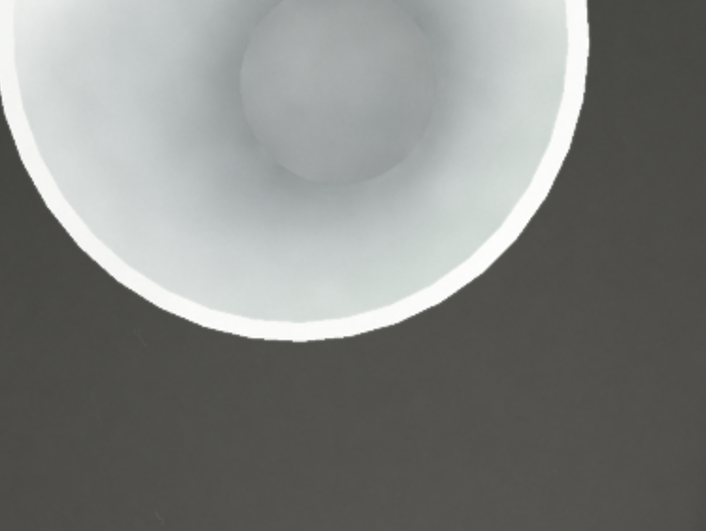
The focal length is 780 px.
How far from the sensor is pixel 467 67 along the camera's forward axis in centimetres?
18.5

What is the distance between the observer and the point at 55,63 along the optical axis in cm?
13.2

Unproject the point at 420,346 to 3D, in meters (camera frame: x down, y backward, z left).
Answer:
(0.025, -0.245, -0.021)

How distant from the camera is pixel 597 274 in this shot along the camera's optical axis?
0.24 m

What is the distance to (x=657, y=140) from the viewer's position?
9.04 inches

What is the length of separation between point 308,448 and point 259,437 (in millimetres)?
16

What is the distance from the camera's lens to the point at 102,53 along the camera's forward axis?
0.485 feet

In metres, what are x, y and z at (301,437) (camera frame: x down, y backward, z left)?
(0.055, -0.252, 0.017)

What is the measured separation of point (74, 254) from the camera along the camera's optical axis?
0.24m

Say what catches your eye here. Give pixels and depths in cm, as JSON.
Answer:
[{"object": "cup", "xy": [291, 53], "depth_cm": 22.7}]

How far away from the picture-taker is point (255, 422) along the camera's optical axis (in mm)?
252

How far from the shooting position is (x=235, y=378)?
25.0 centimetres
